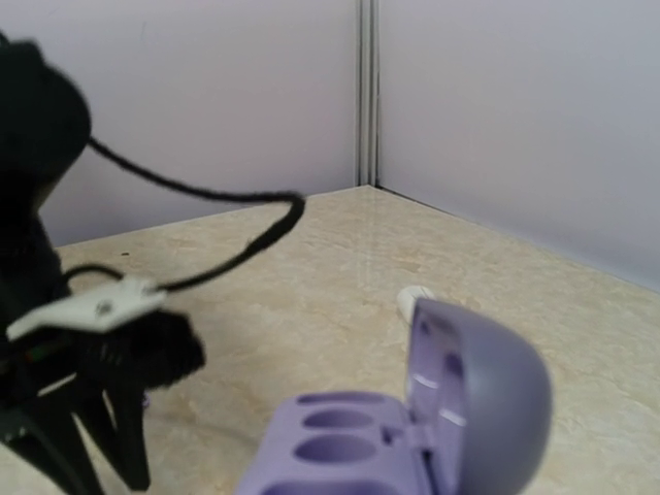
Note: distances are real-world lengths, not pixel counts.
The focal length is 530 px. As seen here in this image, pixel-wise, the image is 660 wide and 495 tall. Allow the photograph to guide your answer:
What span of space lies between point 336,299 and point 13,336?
0.376 m

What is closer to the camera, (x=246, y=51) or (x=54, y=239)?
(x=54, y=239)

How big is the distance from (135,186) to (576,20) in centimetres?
68.5

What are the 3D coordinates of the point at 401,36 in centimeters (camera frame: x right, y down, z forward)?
(13.7, -37.7, 89.6)

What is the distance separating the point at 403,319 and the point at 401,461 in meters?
0.450

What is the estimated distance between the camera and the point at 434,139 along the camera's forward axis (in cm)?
88.5

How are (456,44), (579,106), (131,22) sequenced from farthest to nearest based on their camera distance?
(456,44) > (131,22) > (579,106)

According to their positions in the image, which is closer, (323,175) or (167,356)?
(167,356)

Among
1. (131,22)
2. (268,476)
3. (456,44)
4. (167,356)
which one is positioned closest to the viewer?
(268,476)

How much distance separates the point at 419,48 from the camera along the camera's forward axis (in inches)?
34.09

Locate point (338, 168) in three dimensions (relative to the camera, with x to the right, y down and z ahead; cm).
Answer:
(2.7, -15.5, 102.4)

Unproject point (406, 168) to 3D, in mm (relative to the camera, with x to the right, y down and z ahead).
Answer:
(152, -147, 964)

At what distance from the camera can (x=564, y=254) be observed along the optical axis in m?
0.709

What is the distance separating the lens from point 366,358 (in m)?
0.457

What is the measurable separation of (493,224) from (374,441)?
0.777 m

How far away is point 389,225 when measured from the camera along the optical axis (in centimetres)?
78.2

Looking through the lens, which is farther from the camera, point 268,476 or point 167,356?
point 167,356

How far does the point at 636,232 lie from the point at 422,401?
0.635 metres

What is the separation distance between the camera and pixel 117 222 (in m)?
0.805

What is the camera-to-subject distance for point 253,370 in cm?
44.0

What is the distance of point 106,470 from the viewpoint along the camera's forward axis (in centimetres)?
32.8

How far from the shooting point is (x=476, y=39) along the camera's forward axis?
0.759 meters

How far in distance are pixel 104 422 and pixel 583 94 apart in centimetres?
65.6
